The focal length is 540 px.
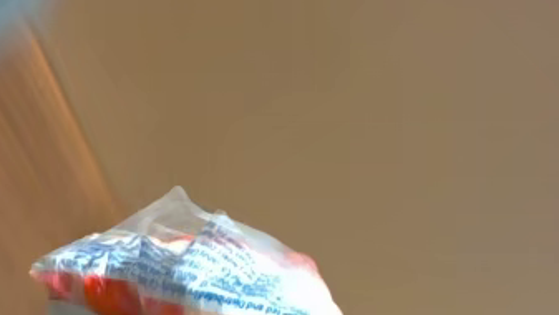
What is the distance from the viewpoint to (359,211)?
63.7cm

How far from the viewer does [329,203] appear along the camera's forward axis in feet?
2.098

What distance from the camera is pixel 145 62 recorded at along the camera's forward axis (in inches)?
23.67

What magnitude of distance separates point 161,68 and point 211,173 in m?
0.142

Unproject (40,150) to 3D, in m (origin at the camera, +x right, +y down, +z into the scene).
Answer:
(-0.272, -0.008, 0.596)

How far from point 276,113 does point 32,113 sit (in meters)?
0.274

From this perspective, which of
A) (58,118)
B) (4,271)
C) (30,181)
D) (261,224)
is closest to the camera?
(4,271)

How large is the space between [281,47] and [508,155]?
252 mm

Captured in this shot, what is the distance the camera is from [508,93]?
52.1cm

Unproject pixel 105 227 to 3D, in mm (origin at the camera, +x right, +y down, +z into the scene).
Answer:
(-225, 91, 677)

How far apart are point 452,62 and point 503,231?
20.7cm

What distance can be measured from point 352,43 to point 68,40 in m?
0.324

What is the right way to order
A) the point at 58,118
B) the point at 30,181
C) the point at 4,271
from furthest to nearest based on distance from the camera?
the point at 58,118
the point at 30,181
the point at 4,271

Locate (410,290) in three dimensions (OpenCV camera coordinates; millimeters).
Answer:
(163, 168, 680)

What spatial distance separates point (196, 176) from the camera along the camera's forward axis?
2.200 feet

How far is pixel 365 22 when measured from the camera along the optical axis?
0.519 meters

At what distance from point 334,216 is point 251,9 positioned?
0.261 m

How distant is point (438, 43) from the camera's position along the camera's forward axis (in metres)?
0.513

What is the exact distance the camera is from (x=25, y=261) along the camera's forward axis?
0.550 metres

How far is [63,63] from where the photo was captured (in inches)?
24.79

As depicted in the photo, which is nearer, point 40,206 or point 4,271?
point 4,271

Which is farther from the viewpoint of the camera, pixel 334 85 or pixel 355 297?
pixel 355 297

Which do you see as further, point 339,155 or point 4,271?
point 339,155
